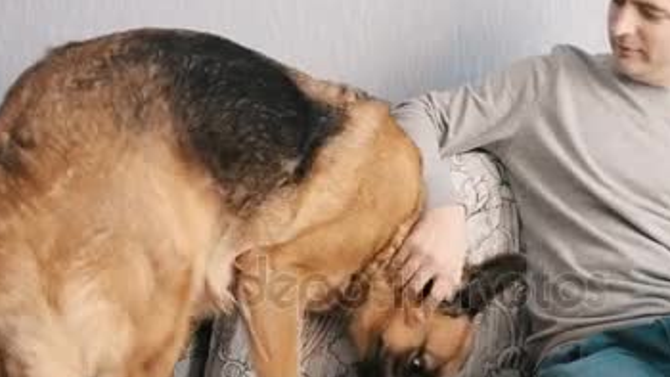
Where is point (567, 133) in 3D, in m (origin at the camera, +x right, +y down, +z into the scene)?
(0.51, -0.12, 2.20)

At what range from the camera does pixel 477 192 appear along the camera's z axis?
230cm

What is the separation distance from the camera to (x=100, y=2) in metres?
2.64

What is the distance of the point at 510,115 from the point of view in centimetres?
228

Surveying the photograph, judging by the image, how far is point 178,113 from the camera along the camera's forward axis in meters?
1.96

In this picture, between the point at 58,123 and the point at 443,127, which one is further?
the point at 443,127

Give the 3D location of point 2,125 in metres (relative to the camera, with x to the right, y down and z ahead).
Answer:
(-0.60, -0.12, 1.89)

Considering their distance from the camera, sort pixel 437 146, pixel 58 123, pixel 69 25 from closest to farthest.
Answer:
pixel 58 123, pixel 437 146, pixel 69 25

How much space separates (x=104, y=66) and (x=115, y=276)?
411mm

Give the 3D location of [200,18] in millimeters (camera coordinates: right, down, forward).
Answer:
(-347, -440, 2641)

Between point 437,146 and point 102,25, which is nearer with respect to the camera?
point 437,146

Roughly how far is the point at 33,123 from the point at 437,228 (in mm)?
834

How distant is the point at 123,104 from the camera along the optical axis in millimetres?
1927

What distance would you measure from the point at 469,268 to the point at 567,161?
32cm

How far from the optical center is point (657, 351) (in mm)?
1960

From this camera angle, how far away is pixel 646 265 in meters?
2.07

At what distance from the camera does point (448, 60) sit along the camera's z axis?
2.65m

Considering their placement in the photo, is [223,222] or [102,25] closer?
[223,222]

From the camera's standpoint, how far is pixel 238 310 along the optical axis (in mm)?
2131

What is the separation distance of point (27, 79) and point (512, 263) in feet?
3.50

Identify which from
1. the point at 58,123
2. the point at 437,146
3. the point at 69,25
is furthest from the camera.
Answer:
the point at 69,25

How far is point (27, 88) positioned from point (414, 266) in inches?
33.1

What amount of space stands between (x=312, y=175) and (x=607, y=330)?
68 cm
